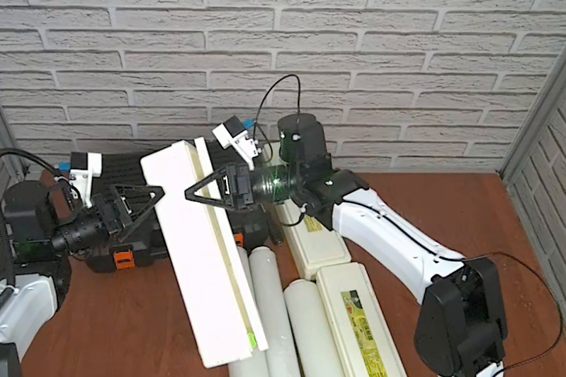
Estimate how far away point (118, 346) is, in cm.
95.3
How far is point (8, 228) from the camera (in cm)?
65.2
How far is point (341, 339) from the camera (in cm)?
87.7
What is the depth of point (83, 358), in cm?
92.8
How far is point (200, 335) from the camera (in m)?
0.77
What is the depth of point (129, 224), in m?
0.73
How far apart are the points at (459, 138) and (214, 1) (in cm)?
65.6
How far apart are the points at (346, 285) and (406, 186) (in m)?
0.40
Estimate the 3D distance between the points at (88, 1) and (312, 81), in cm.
47.2
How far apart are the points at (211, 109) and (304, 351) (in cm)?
56.9
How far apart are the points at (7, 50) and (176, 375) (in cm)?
72.2
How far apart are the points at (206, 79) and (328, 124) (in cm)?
30.2
